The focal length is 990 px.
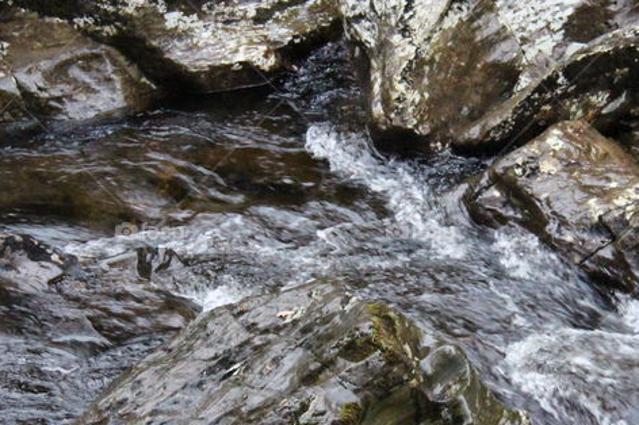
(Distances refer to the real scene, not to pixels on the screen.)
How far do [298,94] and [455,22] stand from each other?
5.30ft

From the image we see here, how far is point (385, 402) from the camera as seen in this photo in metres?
3.38

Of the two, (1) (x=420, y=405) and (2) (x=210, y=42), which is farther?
(2) (x=210, y=42)

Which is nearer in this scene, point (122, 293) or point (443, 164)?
point (122, 293)

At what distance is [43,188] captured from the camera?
7354mm

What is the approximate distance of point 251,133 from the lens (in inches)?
317

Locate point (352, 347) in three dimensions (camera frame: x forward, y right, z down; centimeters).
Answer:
(342, 12, 47)

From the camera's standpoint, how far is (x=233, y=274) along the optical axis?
641 cm

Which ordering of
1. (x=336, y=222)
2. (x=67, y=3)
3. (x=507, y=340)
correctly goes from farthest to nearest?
(x=67, y=3)
(x=336, y=222)
(x=507, y=340)

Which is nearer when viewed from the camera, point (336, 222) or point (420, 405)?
point (420, 405)

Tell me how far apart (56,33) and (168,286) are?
3.15 m

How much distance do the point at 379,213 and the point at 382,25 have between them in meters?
1.60

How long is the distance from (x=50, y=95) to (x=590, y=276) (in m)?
4.56

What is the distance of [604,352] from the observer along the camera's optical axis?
5.57 m

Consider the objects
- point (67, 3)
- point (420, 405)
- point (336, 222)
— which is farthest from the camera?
point (67, 3)

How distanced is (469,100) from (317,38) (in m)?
1.92

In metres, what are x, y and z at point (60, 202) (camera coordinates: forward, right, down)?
(7.20, -1.84, -0.07)

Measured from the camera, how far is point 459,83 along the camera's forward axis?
7545 millimetres

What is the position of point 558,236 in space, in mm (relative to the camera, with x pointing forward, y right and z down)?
(6326, 1557, 153)

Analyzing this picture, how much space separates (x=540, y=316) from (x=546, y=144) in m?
1.34

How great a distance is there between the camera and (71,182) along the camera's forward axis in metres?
7.41

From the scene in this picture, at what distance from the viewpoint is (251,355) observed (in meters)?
3.91

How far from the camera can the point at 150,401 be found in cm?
408
